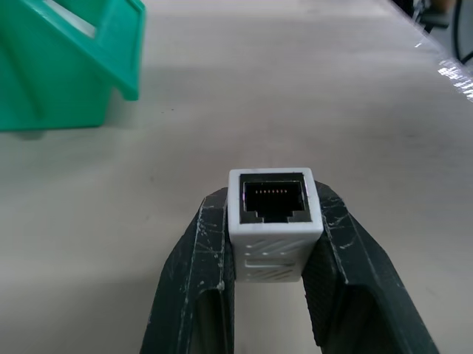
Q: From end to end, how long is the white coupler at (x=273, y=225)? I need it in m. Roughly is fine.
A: About 0.03 m
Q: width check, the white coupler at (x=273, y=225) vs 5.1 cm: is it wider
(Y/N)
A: N
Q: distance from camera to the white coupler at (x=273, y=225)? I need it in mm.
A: About 67 mm
